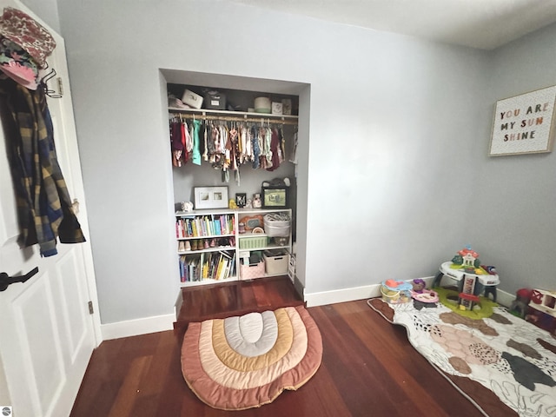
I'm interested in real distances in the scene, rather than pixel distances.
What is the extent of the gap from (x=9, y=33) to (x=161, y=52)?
0.87 metres

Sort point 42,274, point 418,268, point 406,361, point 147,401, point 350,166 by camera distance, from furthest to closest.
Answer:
point 418,268 > point 350,166 > point 406,361 > point 147,401 > point 42,274

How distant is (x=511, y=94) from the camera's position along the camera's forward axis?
2.09m

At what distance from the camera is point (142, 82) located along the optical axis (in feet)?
5.08

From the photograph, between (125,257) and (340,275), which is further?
(340,275)

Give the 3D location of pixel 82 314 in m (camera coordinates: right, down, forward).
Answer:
(-1.32, 0.72, 1.48)

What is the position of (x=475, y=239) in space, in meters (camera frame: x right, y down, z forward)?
(2.20, 0.34, 2.44)

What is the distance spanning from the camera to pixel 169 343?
5.67 feet

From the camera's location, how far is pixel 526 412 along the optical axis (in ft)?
4.07

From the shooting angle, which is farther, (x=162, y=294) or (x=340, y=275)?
(x=340, y=275)

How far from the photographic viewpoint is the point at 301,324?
6.28 feet

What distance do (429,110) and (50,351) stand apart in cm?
327

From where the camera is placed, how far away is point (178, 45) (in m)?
1.57

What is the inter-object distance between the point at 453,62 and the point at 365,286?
93.8 inches

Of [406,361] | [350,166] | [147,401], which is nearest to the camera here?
[147,401]

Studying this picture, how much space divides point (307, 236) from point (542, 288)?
84.2 inches

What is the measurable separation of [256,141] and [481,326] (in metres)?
2.63

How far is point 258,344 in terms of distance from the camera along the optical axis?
1.68 metres

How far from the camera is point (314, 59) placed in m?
1.81

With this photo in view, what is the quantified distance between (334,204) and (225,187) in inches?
50.2

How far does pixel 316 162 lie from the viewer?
1.95 metres

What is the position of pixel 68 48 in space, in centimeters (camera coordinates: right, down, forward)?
(-137, -105, 143)

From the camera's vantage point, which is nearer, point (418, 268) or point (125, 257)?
point (125, 257)
